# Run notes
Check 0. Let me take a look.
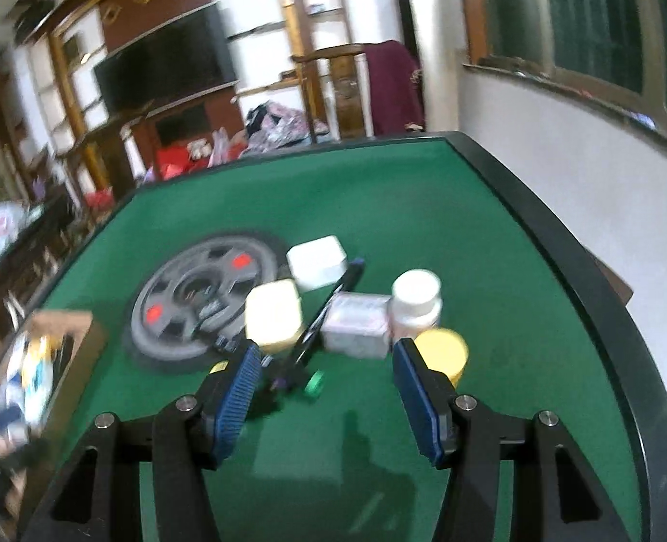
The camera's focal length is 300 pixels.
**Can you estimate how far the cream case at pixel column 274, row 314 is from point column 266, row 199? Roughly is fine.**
around 11 inches

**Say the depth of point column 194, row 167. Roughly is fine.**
around 82 inches

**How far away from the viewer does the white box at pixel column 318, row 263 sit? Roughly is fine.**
around 12 inches

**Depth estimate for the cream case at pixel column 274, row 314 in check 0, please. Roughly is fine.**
around 10 inches

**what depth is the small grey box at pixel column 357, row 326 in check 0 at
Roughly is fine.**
around 8 inches

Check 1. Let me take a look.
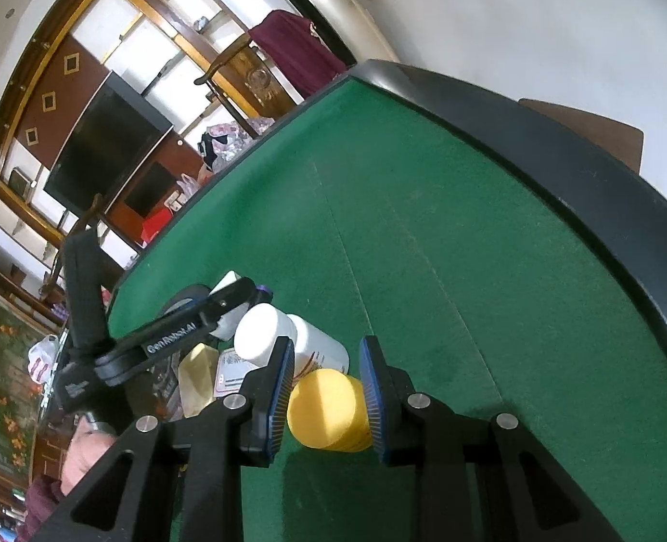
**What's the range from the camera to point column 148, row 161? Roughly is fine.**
around 74 inches

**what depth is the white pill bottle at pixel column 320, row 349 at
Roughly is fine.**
around 6 inches

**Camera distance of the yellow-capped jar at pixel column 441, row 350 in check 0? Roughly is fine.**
around 7 inches

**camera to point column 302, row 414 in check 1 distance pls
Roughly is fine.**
around 5 inches

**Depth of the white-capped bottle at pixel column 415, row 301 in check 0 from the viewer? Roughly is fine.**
around 8 inches

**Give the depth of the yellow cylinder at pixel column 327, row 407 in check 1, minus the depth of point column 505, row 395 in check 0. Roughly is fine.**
-2 inches

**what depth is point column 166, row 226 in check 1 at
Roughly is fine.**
around 24 inches

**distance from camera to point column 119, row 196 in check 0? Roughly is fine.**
around 35 inches

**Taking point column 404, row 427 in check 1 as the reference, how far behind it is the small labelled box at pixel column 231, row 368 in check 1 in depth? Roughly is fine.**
around 4 inches

